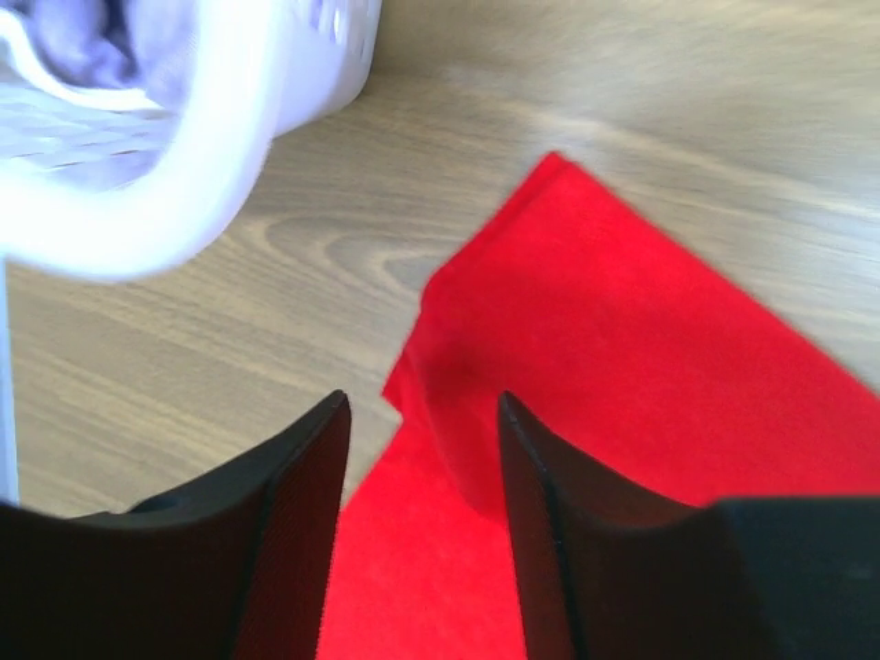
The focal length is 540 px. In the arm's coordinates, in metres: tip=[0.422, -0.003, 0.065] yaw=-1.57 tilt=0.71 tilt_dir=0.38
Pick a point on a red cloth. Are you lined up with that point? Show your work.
Red cloth: pixel (569, 308)
Where the gripper would land, going straight down: (461, 366)
Error right in the picture ≈ 0.036 m
Error up in the picture ≈ 0.022 m
Picture right, in the arm's axes = (cos(yaw), sin(yaw)) = (cos(-1.57), sin(-1.57)) = (0.001, -1.000)
Picture up, in the arm's axes = (-sin(yaw), cos(yaw)) = (1.000, 0.001)
Move = error right × picture right + error up × picture up = 0.036 × (0.001, -1.000) + 0.022 × (1.000, 0.001) = (0.022, -0.036) m
Target = tip + move = (0.422, -0.003) + (0.022, -0.036) = (0.444, -0.039) m
Distance to move = √(0.022² + (-0.036)²) = 0.042 m
Lined up (within 0.02 m)? 0.042 ≥ 0.02, so no
